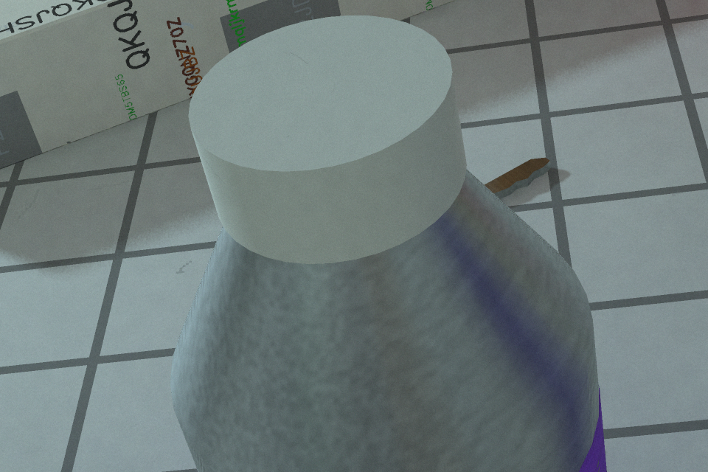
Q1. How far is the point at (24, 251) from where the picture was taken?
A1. approx. 35.5 centimetres

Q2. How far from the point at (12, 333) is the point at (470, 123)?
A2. approx. 13.1 centimetres

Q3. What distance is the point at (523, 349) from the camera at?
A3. approx. 15.8 centimetres

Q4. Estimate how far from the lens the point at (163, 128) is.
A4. approx. 38.7 centimetres

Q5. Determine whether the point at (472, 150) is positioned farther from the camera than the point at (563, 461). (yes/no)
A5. yes

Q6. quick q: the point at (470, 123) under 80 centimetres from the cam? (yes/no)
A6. yes

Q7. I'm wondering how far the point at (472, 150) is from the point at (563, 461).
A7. approx. 19.5 centimetres

